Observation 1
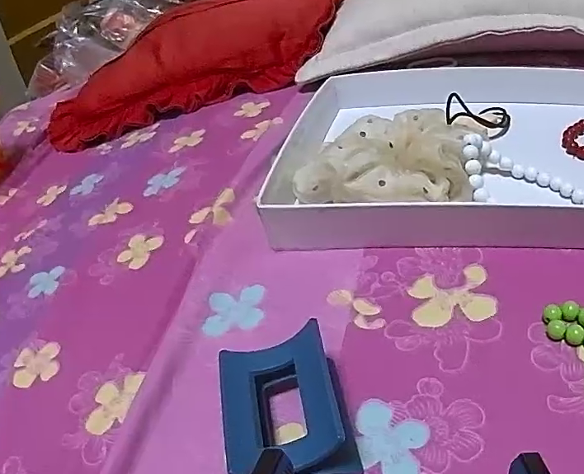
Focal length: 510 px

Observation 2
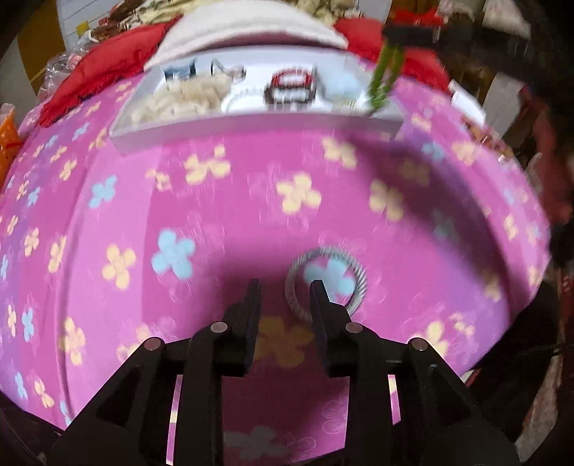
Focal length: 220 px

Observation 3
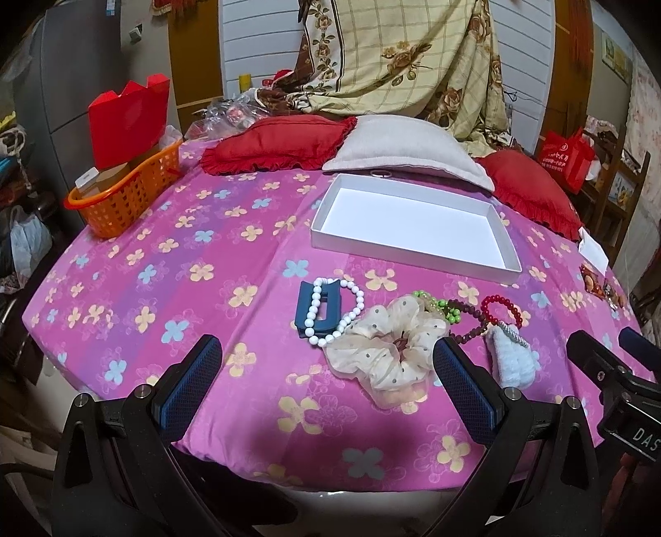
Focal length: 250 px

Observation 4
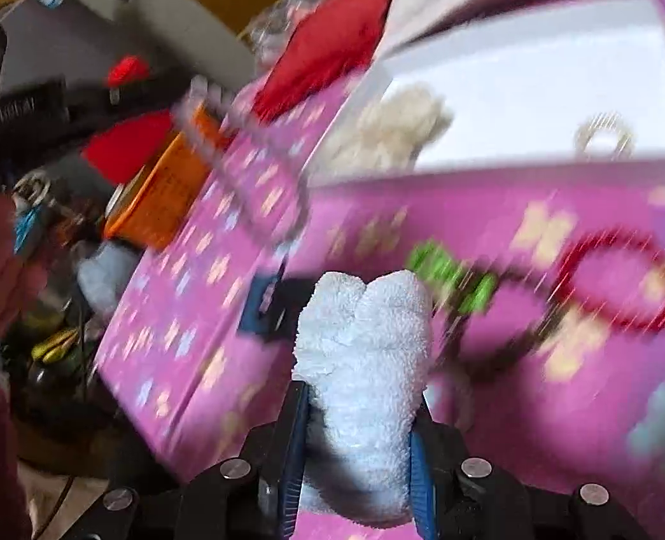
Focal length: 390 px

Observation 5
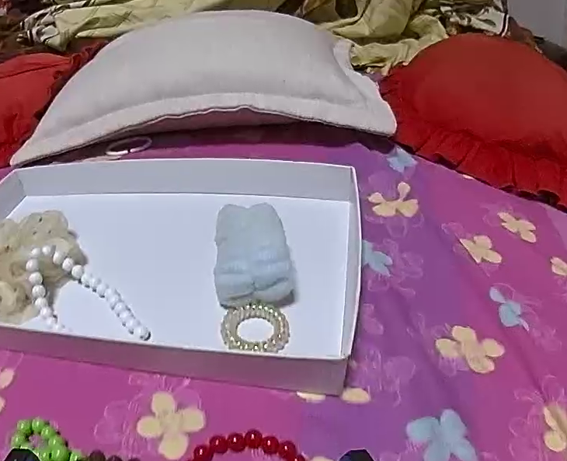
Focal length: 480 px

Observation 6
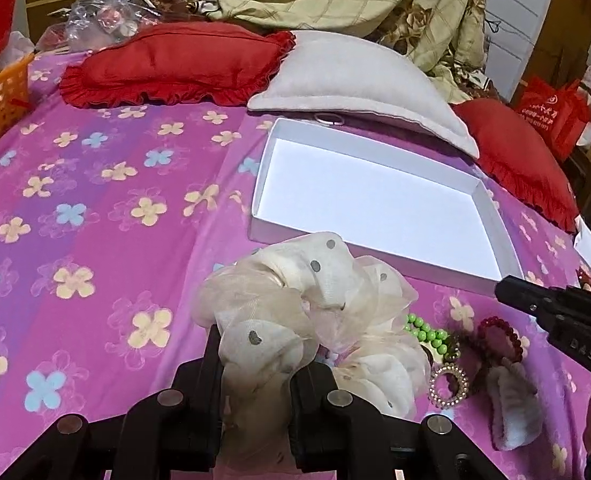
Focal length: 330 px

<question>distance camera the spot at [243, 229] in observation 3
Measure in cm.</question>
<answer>42 cm</answer>
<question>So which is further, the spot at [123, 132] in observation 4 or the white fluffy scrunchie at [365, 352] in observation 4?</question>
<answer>the spot at [123, 132] in observation 4</answer>
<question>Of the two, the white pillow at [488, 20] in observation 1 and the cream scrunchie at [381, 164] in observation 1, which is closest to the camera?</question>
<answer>the cream scrunchie</answer>
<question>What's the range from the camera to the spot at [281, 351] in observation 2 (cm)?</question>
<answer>13 cm</answer>
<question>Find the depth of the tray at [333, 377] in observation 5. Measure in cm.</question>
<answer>24 cm</answer>
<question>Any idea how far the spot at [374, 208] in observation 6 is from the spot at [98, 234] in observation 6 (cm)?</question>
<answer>31 cm</answer>
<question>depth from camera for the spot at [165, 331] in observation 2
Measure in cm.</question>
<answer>13 cm</answer>
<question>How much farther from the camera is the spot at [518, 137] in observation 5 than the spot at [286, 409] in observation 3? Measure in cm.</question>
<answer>23 cm</answer>
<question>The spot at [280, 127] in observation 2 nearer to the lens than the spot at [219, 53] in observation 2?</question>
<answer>yes</answer>
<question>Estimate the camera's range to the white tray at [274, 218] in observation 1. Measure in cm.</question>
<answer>29 cm</answer>
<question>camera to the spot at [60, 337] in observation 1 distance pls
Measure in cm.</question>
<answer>31 cm</answer>
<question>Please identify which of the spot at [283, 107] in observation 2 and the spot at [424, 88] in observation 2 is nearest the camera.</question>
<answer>the spot at [283, 107] in observation 2</answer>
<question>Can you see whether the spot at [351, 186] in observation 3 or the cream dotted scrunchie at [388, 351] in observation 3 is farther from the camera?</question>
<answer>the spot at [351, 186] in observation 3</answer>
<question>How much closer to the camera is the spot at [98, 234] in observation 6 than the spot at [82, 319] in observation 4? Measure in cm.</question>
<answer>92 cm</answer>
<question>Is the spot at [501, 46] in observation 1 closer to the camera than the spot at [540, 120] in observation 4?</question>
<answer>no</answer>
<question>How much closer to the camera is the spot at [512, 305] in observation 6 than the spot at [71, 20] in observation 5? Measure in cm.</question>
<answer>64 cm</answer>
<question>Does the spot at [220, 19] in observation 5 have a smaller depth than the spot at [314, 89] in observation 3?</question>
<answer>yes</answer>
